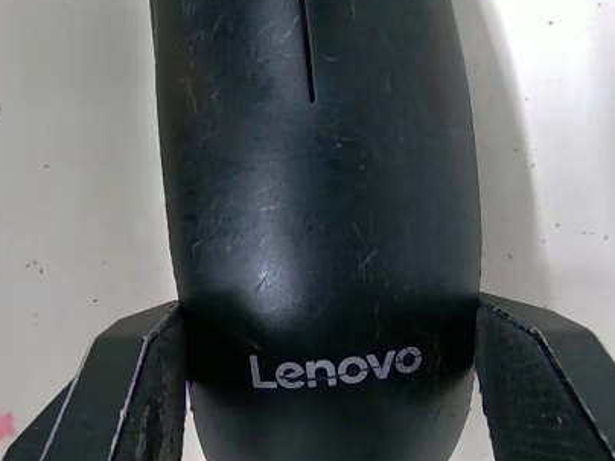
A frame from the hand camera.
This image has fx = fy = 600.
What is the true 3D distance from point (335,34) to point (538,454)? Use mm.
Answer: 65 mm
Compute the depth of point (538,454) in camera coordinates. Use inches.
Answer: 2.9 in
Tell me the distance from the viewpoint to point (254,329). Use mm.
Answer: 86 mm
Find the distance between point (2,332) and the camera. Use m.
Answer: 0.122 m
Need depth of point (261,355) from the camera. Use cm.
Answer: 8.5 cm
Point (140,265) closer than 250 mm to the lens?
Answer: Yes
